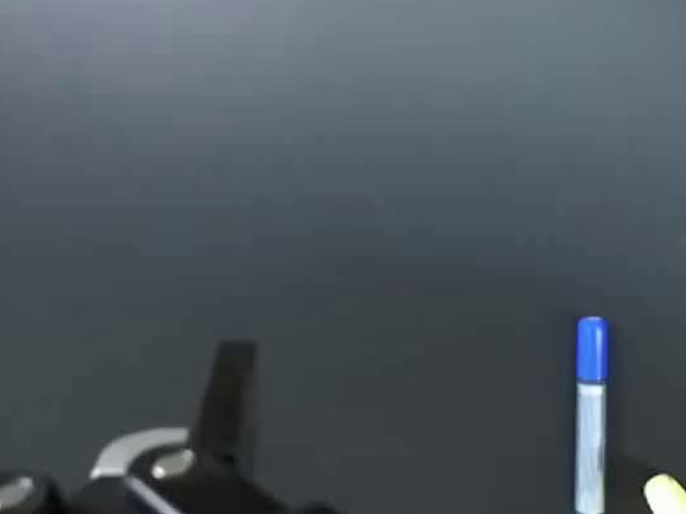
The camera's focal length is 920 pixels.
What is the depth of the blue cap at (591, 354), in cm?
55.8
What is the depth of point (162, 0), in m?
0.593
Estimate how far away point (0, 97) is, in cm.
62.9
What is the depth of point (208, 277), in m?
0.618
